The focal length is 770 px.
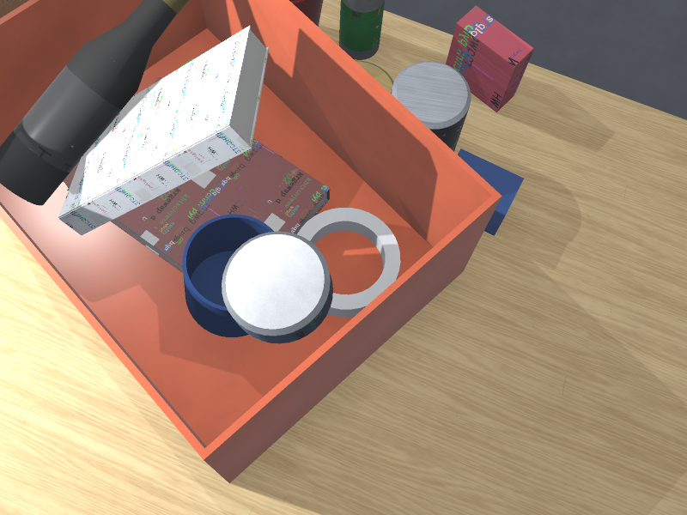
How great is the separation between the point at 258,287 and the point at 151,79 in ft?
1.154

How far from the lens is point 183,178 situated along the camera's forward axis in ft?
1.993

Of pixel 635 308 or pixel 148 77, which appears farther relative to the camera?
pixel 148 77

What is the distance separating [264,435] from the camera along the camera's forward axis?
0.624 m

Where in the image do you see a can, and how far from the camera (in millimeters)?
[277,287], 589 millimeters

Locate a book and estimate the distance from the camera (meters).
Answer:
(171, 133), 0.615 meters

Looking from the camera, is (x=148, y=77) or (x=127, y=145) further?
(x=148, y=77)

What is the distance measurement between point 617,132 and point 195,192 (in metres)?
0.453

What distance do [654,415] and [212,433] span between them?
0.410 m

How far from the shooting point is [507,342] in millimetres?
735

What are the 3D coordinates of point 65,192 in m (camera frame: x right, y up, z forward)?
(-0.281, 0.066, 0.775)

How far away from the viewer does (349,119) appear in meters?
0.720

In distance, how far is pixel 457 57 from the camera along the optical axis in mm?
811

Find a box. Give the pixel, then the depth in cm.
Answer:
[489,57], 77.2 cm

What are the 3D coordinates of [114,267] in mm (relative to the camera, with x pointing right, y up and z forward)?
(-223, -10, 747)

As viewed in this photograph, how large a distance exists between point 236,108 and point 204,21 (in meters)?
0.305

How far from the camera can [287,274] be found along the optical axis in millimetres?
591

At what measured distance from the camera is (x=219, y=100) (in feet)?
1.962

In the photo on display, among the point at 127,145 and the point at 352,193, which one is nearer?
the point at 127,145

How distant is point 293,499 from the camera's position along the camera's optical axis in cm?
67.6
